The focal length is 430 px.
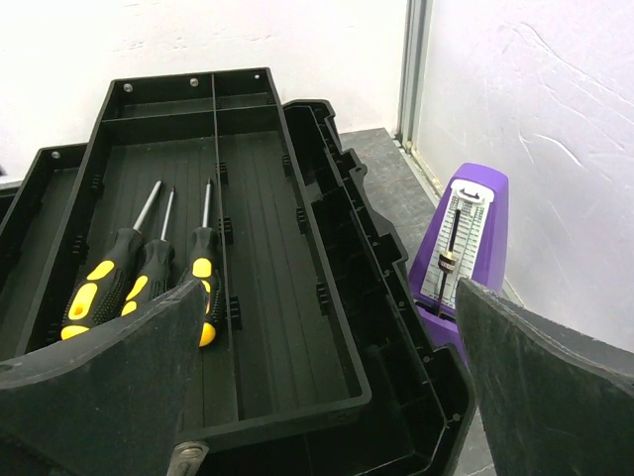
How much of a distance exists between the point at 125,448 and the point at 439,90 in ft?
2.145

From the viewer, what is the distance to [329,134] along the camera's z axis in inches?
17.46

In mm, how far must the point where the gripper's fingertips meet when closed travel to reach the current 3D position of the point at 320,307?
104

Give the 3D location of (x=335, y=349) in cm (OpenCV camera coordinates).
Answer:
(1.0, 6.0, 23.0)

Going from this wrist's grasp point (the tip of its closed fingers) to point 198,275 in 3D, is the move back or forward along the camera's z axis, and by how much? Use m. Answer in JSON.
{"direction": "forward", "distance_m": 0.088}

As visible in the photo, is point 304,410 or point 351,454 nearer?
point 304,410

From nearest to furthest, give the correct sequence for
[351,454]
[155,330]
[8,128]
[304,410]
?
[155,330]
[304,410]
[351,454]
[8,128]

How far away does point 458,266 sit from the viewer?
35.0 centimetres

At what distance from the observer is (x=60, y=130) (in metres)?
0.679

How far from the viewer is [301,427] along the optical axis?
0.596 feet

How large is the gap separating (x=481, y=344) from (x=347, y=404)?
0.077 m

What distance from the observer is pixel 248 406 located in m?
0.208

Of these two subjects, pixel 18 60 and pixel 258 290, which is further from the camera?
pixel 18 60

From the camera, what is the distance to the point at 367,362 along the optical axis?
0.319m

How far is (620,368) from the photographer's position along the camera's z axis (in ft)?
0.229

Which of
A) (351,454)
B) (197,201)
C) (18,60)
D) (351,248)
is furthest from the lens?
(18,60)

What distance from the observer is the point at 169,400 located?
0.395 feet

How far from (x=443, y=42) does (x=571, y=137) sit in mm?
289

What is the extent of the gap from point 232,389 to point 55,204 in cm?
31.3

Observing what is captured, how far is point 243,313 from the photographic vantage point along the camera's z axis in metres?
0.247

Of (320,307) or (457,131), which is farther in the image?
(457,131)

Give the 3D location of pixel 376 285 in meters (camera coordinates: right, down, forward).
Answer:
(0.044, 0.034, 0.308)

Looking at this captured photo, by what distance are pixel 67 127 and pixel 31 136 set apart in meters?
0.057

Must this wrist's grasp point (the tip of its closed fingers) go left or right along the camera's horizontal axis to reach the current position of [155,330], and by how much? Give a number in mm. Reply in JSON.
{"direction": "left", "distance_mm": 46}

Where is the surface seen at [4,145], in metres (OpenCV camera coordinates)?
(-0.485, -0.144, 0.678)

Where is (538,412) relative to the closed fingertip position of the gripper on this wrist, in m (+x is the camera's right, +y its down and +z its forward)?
(0.043, 0.019, -0.061)

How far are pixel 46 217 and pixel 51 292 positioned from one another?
206mm
